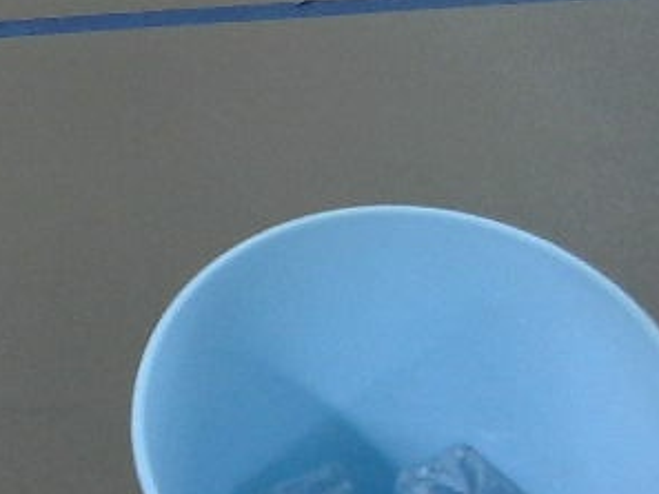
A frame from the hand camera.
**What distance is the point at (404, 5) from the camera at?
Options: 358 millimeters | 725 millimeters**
358 millimeters

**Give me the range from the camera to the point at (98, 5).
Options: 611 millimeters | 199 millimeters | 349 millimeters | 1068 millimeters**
349 millimeters

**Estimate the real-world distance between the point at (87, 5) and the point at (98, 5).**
4 millimeters

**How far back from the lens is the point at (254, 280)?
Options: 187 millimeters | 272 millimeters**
187 millimeters

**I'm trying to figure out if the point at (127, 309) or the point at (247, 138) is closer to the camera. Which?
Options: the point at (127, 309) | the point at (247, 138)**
the point at (127, 309)

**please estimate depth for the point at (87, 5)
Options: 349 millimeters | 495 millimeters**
349 millimeters

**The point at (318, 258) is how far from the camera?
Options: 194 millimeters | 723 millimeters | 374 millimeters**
194 millimeters

